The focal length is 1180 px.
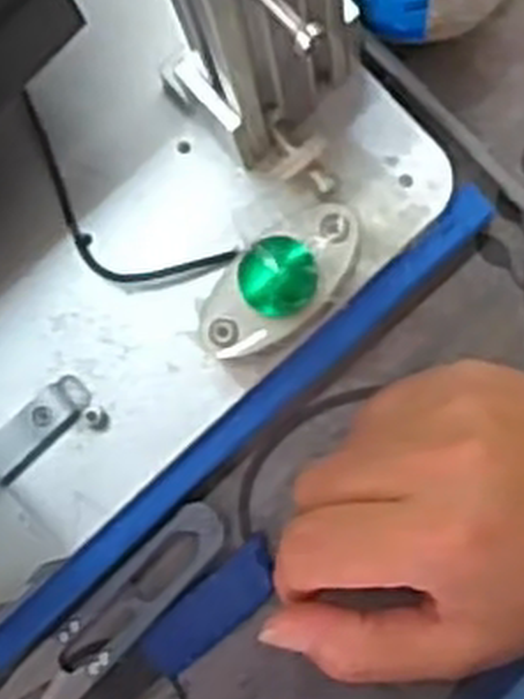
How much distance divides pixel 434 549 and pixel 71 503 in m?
0.124

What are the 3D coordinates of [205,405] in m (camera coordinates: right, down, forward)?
(-0.018, 0.018, 0.378)

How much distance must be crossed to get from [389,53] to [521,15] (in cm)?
5.1

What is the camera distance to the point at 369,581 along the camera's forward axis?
324 millimetres

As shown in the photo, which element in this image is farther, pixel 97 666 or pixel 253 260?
pixel 97 666

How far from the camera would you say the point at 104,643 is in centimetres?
39.7

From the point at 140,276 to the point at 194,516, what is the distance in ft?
0.264

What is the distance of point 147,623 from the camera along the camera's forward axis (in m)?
0.391

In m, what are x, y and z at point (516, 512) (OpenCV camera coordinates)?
(0.070, 0.045, 0.321)

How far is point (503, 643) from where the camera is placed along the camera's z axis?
0.340 meters

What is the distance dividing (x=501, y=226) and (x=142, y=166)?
0.120m

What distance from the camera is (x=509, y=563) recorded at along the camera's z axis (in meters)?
0.324

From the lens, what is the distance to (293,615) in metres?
0.340

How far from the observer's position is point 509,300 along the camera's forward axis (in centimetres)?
39.8

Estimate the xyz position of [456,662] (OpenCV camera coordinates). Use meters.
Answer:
(0.057, 0.092, 0.340)

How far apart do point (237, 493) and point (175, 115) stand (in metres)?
0.125

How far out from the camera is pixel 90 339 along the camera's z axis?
387mm

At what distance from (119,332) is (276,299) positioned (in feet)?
0.197

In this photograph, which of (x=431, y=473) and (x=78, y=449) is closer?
(x=431, y=473)

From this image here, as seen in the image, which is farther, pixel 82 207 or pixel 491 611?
pixel 82 207

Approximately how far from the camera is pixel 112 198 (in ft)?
1.281
